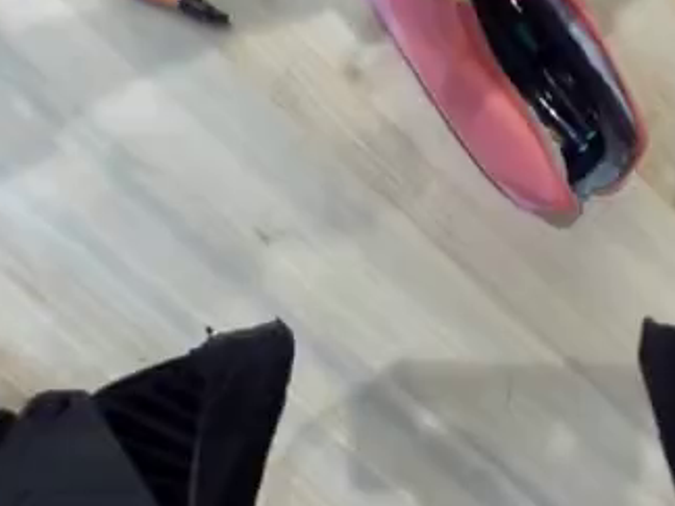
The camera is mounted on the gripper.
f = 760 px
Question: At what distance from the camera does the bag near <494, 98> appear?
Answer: It's 46.9 centimeters away.

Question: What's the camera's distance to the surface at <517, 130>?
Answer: Roughly 46.1 centimeters from the viewpoint.

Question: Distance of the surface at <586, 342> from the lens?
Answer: The camera is 51.9 centimeters from the surface at <586, 342>.

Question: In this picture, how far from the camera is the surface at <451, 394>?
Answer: Around 52.4 centimeters.

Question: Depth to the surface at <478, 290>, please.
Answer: 52.8 centimeters from the camera.

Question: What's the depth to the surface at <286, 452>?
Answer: Roughly 52.8 centimeters.

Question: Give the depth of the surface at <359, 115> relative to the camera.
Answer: 54.4 centimeters, roughly.

